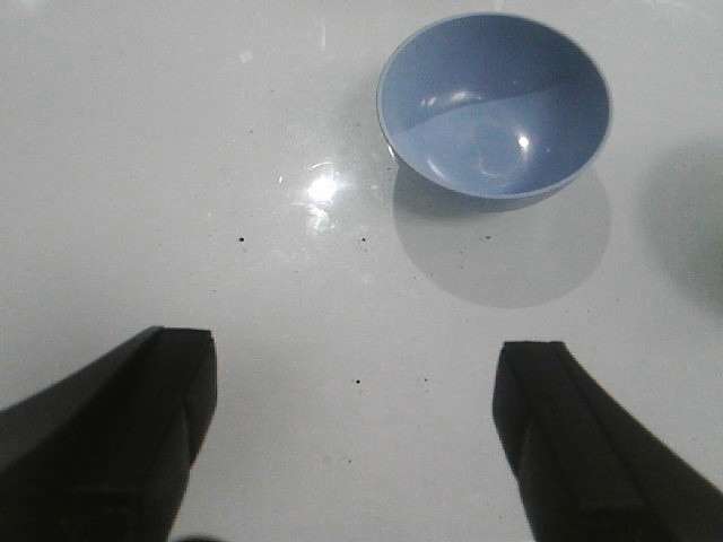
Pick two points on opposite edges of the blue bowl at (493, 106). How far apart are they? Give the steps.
Physical size ≈ 13.4 cm
Edge pixels: (390, 58), (595, 155)
Size in pixels = √((595 − 390)² + (155 − 58)²) = 227 px
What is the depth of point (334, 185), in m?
0.369
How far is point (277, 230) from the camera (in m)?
0.357
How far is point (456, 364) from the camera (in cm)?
31.7
